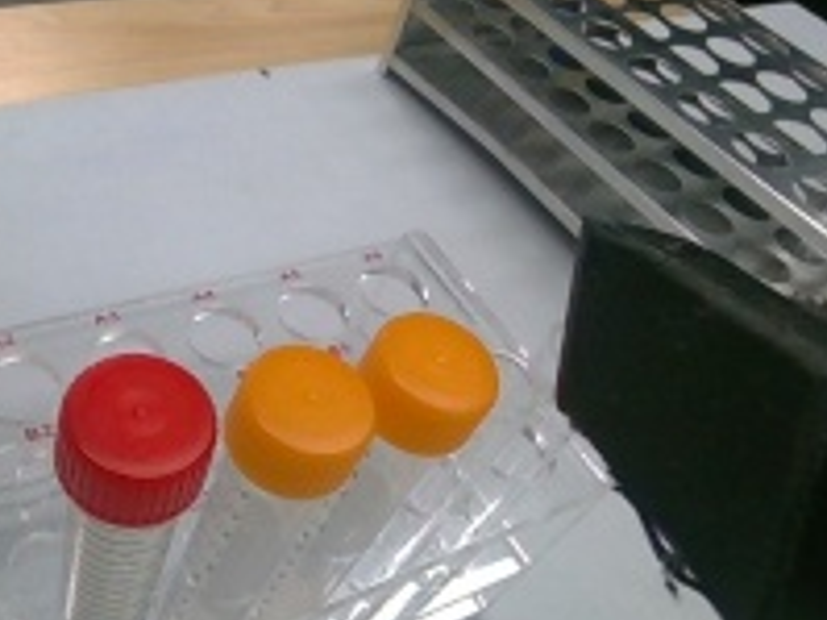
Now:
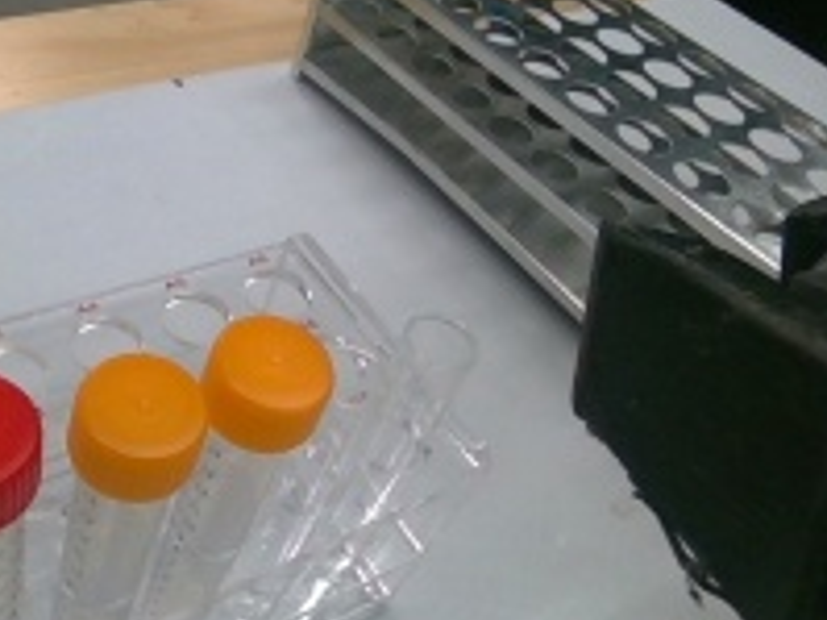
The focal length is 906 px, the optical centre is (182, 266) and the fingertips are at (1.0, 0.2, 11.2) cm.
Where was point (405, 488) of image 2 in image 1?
[525, 499]
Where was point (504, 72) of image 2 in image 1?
[612, 76]
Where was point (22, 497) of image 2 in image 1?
[194, 487]
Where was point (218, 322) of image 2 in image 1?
[334, 316]
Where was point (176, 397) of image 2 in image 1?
[344, 392]
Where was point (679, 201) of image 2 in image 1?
[796, 217]
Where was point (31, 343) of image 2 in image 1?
[147, 328]
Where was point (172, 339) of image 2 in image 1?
[288, 331]
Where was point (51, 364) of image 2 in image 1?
[169, 350]
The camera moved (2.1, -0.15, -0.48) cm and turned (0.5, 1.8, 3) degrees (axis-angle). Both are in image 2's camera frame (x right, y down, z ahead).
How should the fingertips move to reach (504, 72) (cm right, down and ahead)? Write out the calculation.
Match in image 1: (612, 76)
Lens distortion: small
With the camera's turn undone = (612, 76) rotated by (-0.5, -1.8, -3) degrees = (567, 66)
Shift in x = 567 - 504 = 63 px
Pixels from centre = 567 - 182 = 385 px
Depth = (focal length × move right - pixels from centre × move ahead) / shift = (906 × 2.1 - 385 × (-0.48)) / 63 = (1902.6 - (-184.8)) / 63 = 2087.4 / 63 = 33.1 cm
Right of the camera = (x - centre x) × depth / focal length = (504 - 182) × 33.1 / 906 = 11.8 cm
Down from the camera = (y - centre y) × depth / focal length = (72 - 266) × 33.1 / 906 = -7.1 cm
Offset = (right, down, depth) - fingertips = (11.8, -7.1, 33.1) - (1.0, 0.2, 11.2) = (10.8, -7.3, 21.9) cm
Between the fingers? no
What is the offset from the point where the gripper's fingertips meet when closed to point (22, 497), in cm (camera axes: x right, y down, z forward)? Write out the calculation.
Match in image 1: (194, 487)
Lens distortion: small
With the camera's turn undone = (194, 487) rotated by (-0.5, -1.8, -3) degrees = (177, 495)
Shift in x = 177 - 22 = 155 px
Pixels from centre = 177 - 182 = -5 px
Depth = (focal length × move right - pixels from centre × move ahead) / shift = (906 × 2.1 - (-5) × (-0.48)) / 155 = (1902.6 - 2.4) / 155 = 1900.2 / 155 = 12.3 cm
Right of the camera = (x - centre x) × depth / focal length = (22 - 182) × 12.3 / 906 = -2.2 cm
Down from the camera = (y - centre y) × depth / focal length = (497 - 266) × 12.3 / 906 = 3.1 cm
Offset = (right, down, depth) - fingertips = (-2.2, 3.1, 12.3) - (1.0, 0.2, 11.2) = (-3.2, 2.9, 1.1) cm
Between the fingers? no
